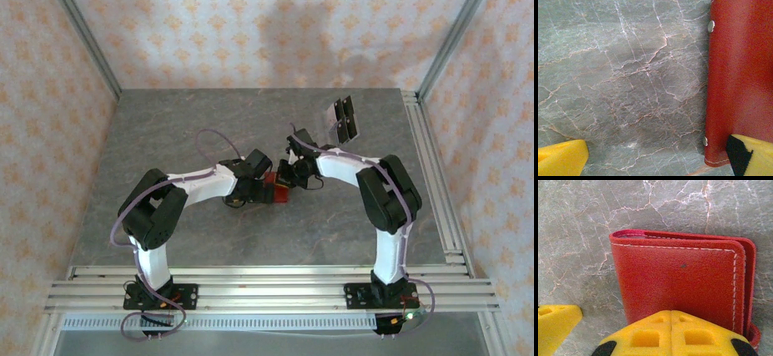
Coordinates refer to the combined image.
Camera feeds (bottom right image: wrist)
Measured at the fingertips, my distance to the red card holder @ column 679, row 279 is 1 in.
